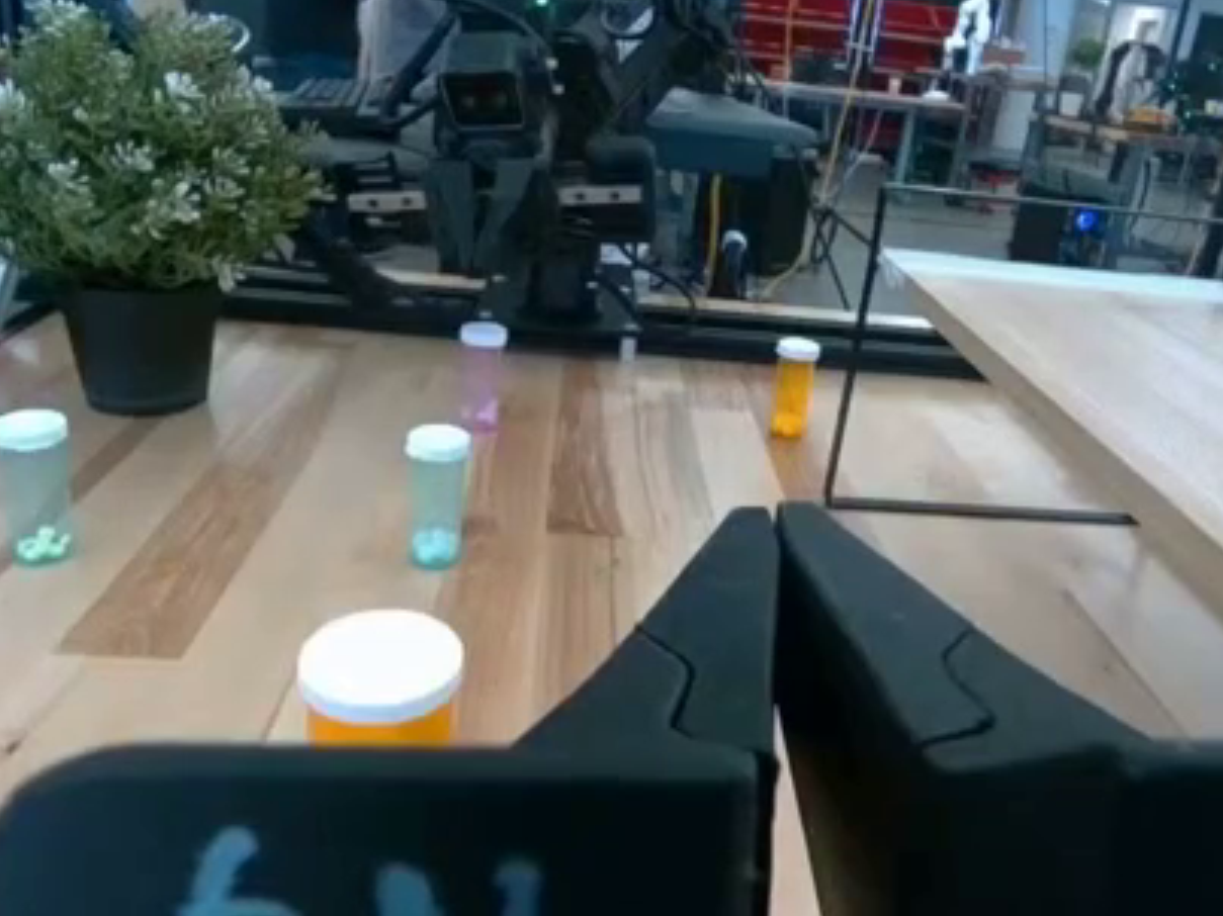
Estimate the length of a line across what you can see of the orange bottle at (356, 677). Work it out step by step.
Physical span ≈ 4.5 cm
Endpoints: (295, 677), (462, 677)
Apparent span = 462 - 295 = 167 px
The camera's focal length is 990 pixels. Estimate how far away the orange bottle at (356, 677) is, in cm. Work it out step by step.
Depth = focal length × physical span / apparent span = 990 × 4.5 / 167 = 26.7 cm
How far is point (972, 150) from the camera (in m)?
4.28
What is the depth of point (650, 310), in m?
0.81
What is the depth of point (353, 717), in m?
0.26
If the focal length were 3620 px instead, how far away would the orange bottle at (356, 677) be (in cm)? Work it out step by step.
Depth = focal length × physical span / apparent span = 3620 × 4.5 / 167 = 97.5 cm
